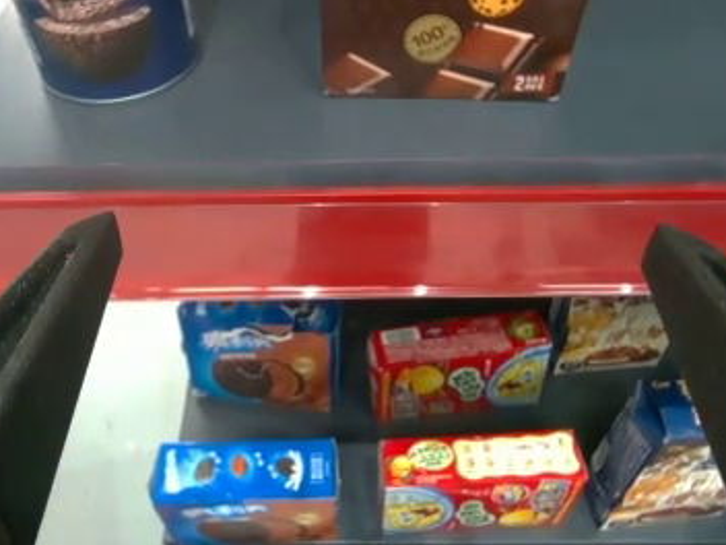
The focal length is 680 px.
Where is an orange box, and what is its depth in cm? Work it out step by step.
Pixel: (473, 479)
Edges: (384, 486), (586, 476)
Apparent size = sqrt((586 - 384)^2 + (486 - 476)^2) = 202 px
Physical size: about 14.0 cm
Distance from the camera = focal length * physical size / apparent size = 680 * 14.0 / 202 = 47.1 cm
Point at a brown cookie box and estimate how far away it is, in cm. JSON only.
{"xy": [432, 38], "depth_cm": 22.3}
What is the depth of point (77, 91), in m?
0.25
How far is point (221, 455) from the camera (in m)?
0.47
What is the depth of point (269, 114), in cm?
24.1
